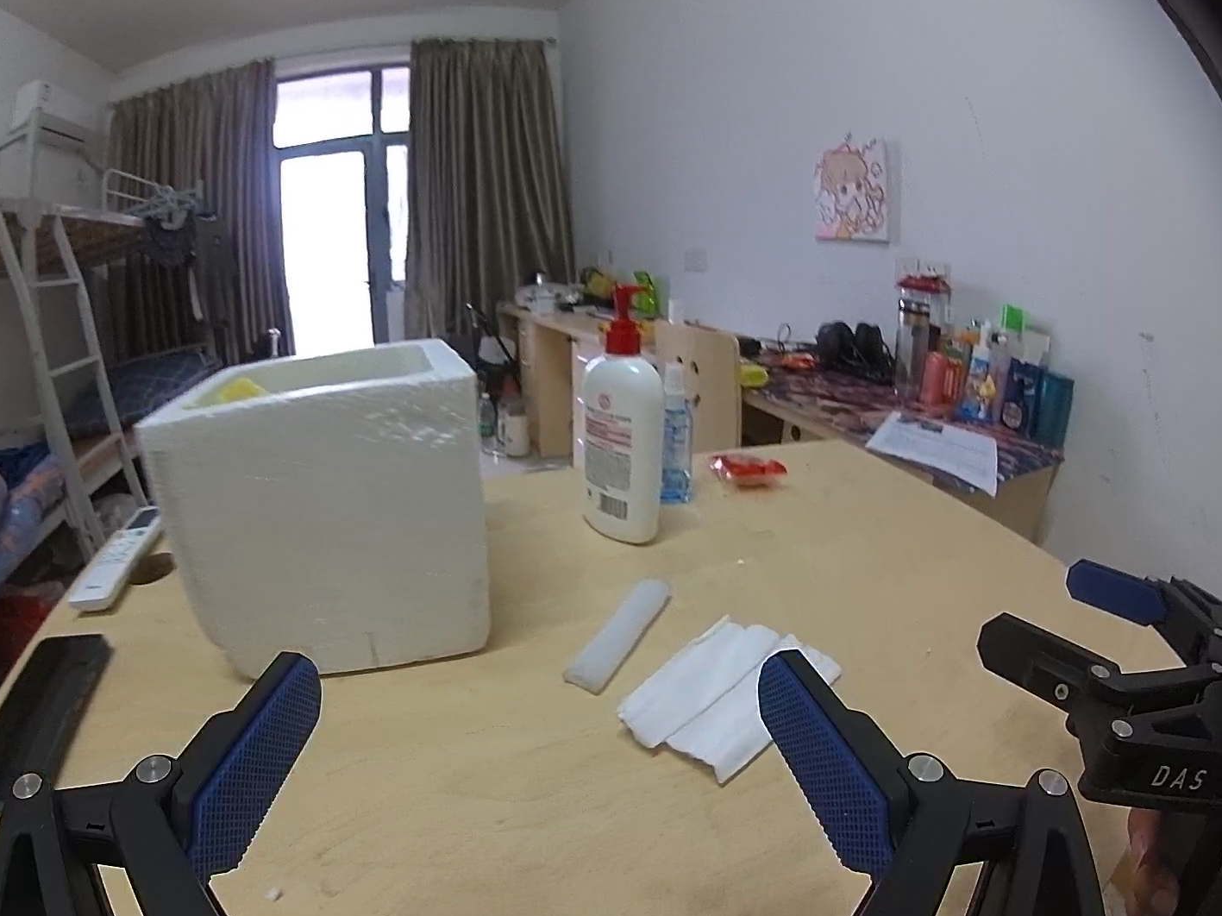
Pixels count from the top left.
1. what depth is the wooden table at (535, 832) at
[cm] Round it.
19 centimetres
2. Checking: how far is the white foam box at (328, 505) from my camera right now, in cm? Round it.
23 centimetres
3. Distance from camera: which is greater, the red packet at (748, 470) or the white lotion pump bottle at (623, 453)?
the red packet
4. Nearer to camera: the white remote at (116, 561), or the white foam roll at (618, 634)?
the white foam roll
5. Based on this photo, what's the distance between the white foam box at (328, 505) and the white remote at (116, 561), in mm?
294 millimetres
